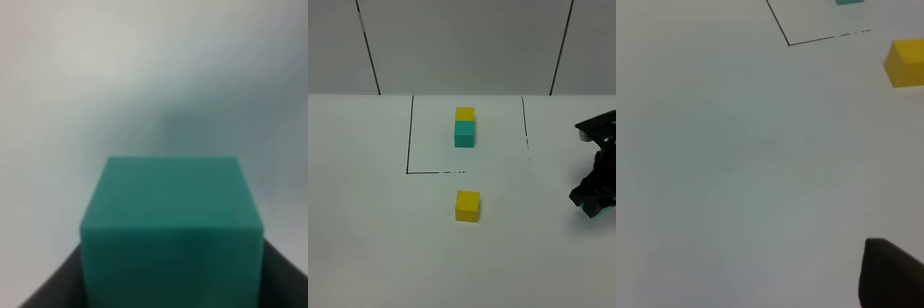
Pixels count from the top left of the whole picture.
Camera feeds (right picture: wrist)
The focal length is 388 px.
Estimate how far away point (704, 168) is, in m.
0.411
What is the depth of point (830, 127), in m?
0.447
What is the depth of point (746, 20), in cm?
58.6
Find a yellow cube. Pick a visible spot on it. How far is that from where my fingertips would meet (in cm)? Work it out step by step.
Where the fingertips would meet: at (736, 251), depth ≈ 12.4 cm
Yellow cube: at (907, 62), depth ≈ 46.5 cm
Forward = object depth - fingertip depth = 46.5 - 12.4 = 34.1 cm
Right of the fingertips ≈ 21.2 cm
Down from the fingertips ≈ -14.1 cm
Straight-line distance = √(forward² + right² + down²) = √(34.1² + 21.2² + (-14.1)²) = 42.6 cm
